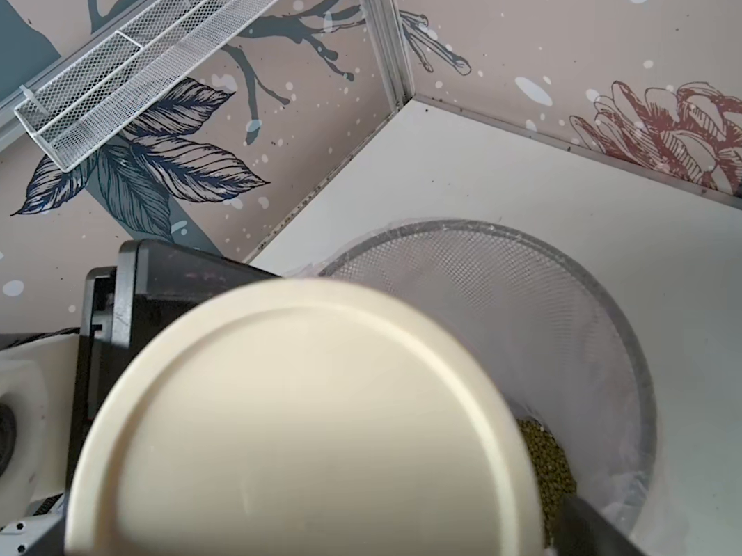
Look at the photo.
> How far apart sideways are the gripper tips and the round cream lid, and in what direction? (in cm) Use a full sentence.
The left-right offset of the round cream lid with respect to the end effector is 0.5 centimetres left.
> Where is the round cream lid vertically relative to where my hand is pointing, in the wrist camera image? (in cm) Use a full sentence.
Looking through the wrist camera, the vertical separation between the gripper's forward line and the round cream lid is 1.4 centimetres up.
